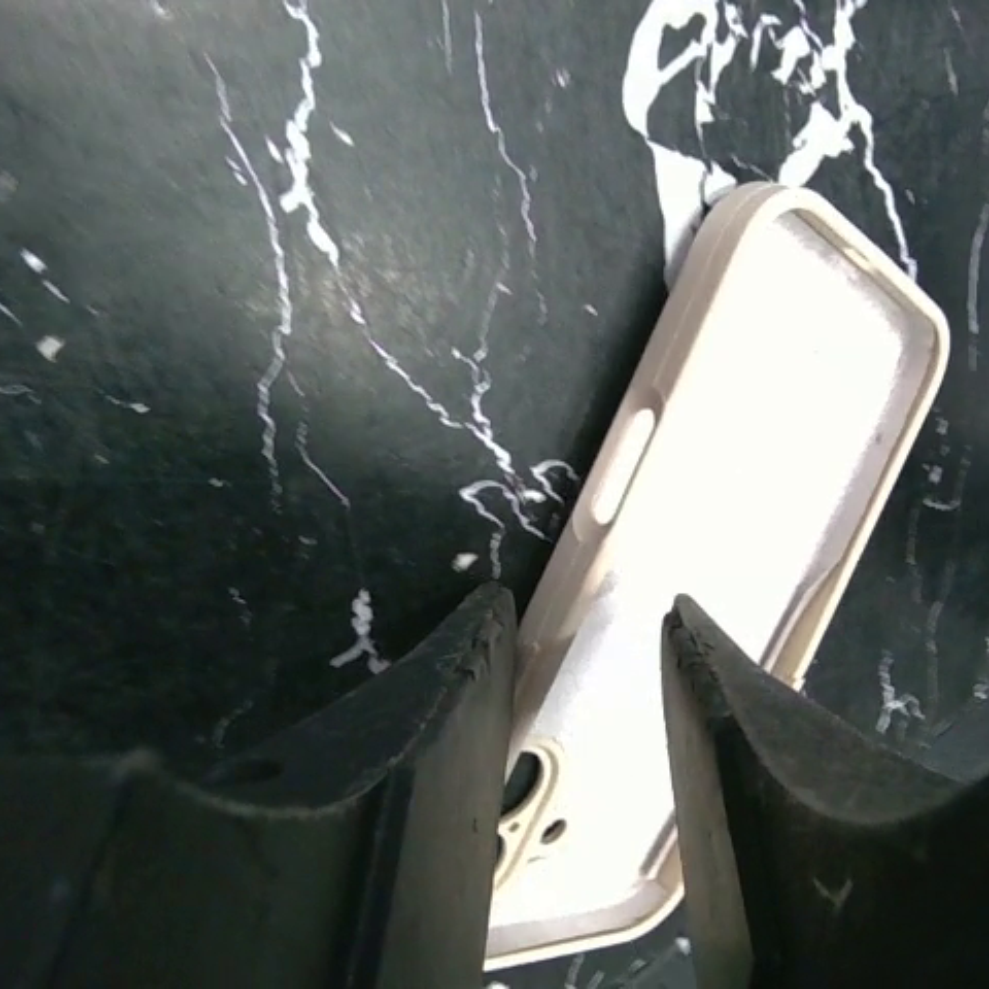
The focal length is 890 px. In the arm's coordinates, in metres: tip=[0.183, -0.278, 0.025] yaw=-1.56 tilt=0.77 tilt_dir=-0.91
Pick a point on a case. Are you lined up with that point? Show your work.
Case: pixel (751, 413)
Going straight down, the gripper lands at: (581, 607)
Error right in the picture ≈ 0.043 m
Error up in the picture ≈ 0.025 m
Picture right, in the arm's axes = (cos(yaw), sin(yaw)) = (cos(-1.56), sin(-1.56)) = (0.011, -1.000)
Picture up, in the arm's axes = (-sin(yaw), cos(yaw)) = (1.000, 0.011)
Move = error right * picture right + error up * picture up = 0.043 * (0.011, -1.000) + 0.025 * (1.000, 0.011) = (0.025, -0.043) m
New position = tip + move = (0.183, -0.278) + (0.025, -0.043) = (0.208, -0.321) m
Distance to move = sqrt(0.025^2 + (-0.043)^2) = 0.050 m
Lined up (within 0.02 m)? 0.050 >= 0.02, so no
